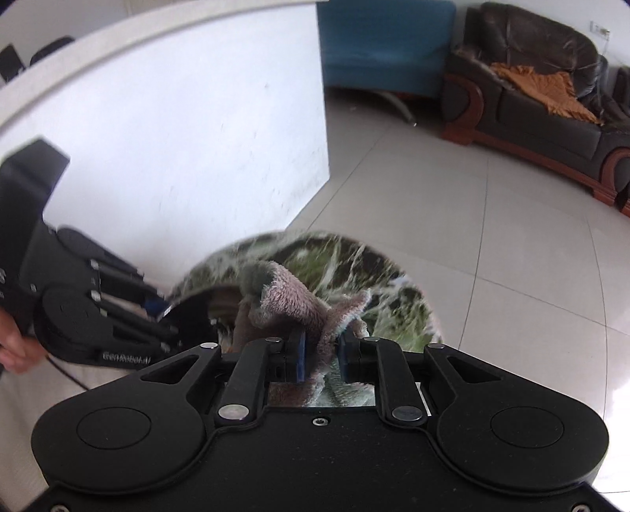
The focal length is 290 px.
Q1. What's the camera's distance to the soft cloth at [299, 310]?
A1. 126 mm

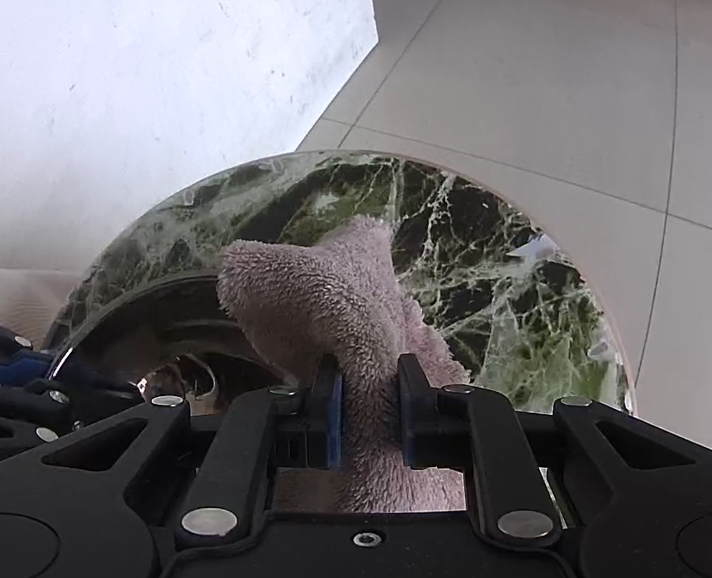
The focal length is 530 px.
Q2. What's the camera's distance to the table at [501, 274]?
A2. 248 mm

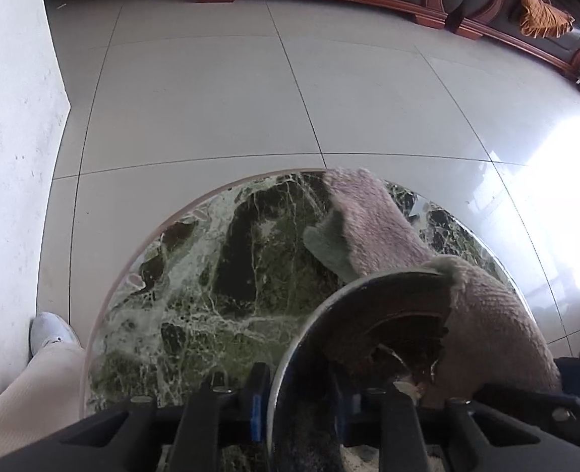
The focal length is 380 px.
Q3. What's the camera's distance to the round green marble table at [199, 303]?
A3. 181 mm

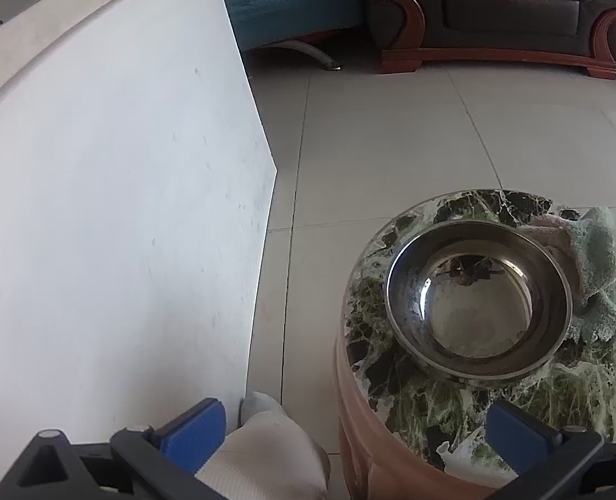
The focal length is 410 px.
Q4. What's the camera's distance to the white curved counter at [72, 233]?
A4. 403 mm

